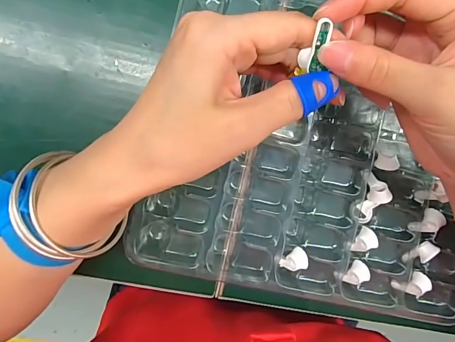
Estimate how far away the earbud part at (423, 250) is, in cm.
26.5
